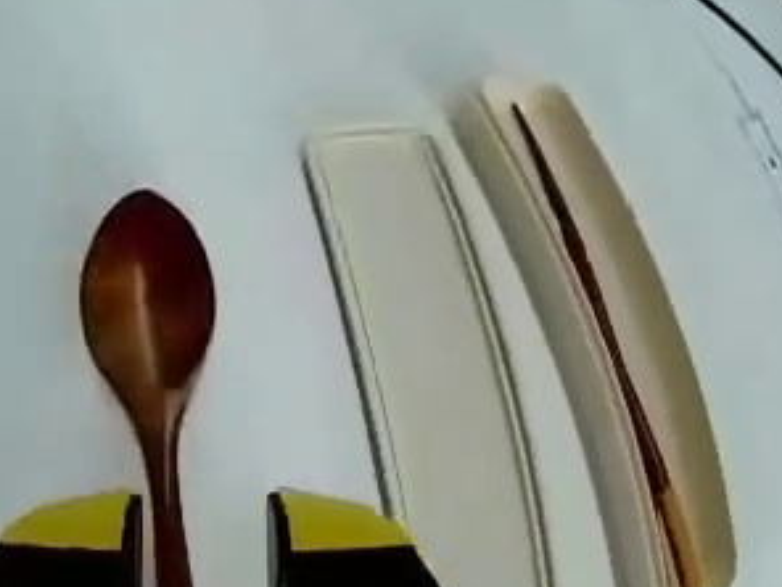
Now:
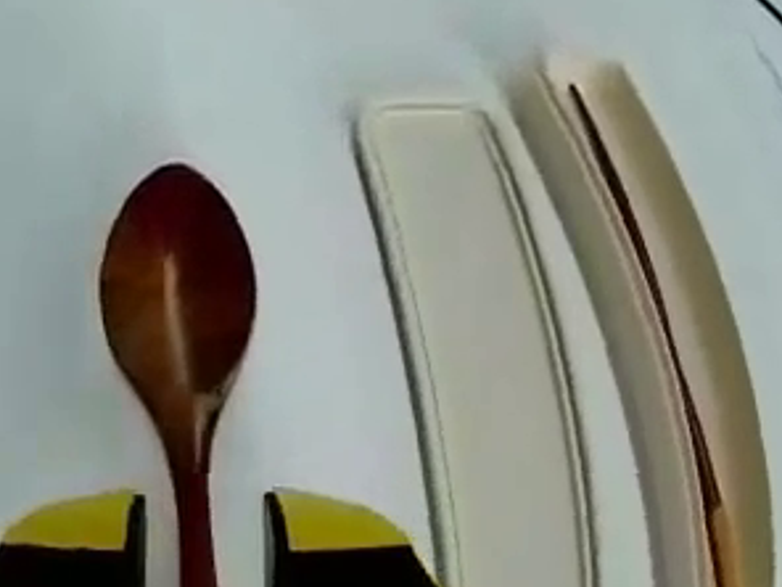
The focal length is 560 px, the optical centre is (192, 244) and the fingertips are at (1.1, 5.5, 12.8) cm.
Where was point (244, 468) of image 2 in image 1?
[208, 460]
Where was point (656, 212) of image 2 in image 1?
[597, 221]
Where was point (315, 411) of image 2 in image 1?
[272, 409]
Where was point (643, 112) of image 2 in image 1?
[582, 129]
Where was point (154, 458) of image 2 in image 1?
[130, 454]
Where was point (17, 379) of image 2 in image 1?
[6, 386]
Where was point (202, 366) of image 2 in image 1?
[169, 368]
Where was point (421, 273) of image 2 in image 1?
[366, 286]
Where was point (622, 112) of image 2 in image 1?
[562, 130]
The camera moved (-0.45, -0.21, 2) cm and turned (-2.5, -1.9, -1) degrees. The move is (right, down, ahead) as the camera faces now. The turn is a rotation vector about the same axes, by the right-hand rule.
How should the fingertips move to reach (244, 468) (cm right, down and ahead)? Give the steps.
Same point in image 1: (208, 460)
Lens distortion: small
With the camera's turn undone = (208, 460) rotated by (2.5, 1.9, 1) degrees = (223, 433)
Shift in y = 433 - 468 = -35 px
Pixels from centre = 433 - 244 = 189 px
Depth = (focal length * move down - pixels from centre * move ahead) / shift = (560 * (-0.21) - 189 * 2) / (-35) = (-117.6 - 378) / (-35) = -495.6 / (-35) = 14.2 cm
Right of the camera ~ 1.4 cm
Down from the camera ~ 6.0 cm
Offset = (right, down, depth) - fingertips = (1.4, 6.0, 14.2) - (1.1, 5.5, 12.8) = (0.3, 0.5, 1.4) cm
Between the fingers? maybe
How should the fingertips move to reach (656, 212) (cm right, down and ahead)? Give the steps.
Same point in image 1: (597, 221)
Lens distortion: too large to triangulate
Depth by eye ~ 15.3 cm
Right of the camera ~ 17.1 cm
Down from the camera ~ -1.2 cm
Offset = (right, down, depth) - fingertips = (17.1, -1.2, 15.3) - (1.1, 5.5, 12.8) = (16.0, -6.7, 2.5) cm
Between the fingers? no
